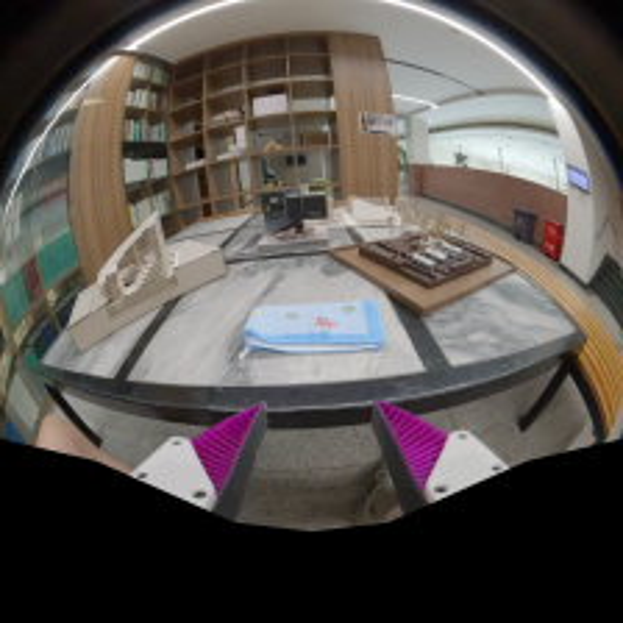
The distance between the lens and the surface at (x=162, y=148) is 85in.
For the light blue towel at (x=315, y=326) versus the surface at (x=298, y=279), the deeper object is the surface at (x=298, y=279).
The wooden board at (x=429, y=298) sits 20in from the camera.
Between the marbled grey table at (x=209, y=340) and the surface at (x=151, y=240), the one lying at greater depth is the surface at (x=151, y=240).
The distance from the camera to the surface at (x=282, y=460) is 27in.
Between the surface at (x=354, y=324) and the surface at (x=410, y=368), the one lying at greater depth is the surface at (x=354, y=324).
